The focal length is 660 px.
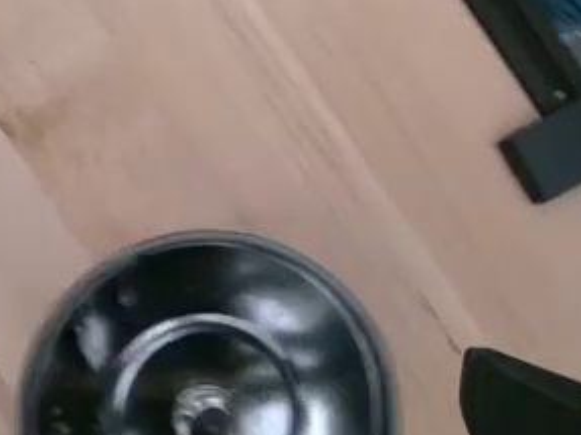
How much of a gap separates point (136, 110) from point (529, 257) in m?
0.141

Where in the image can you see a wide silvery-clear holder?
(201, 429)

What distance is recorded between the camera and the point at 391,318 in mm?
225

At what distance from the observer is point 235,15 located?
22.2 cm

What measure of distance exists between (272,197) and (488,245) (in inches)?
2.97

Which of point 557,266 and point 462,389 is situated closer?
point 462,389

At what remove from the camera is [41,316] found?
0.656 ft

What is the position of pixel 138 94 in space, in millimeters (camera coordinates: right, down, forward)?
(-50, -40, 213)

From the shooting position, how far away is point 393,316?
0.225 metres

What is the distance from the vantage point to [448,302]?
23.0cm

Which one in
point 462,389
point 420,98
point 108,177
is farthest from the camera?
point 420,98

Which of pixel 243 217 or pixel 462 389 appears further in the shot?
pixel 243 217

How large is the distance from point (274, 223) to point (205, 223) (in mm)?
23

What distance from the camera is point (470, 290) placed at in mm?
232

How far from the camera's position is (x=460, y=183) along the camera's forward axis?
23.4 centimetres

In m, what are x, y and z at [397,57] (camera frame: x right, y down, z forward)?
(0.035, -0.053, 0.233)

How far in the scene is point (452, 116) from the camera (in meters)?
0.236
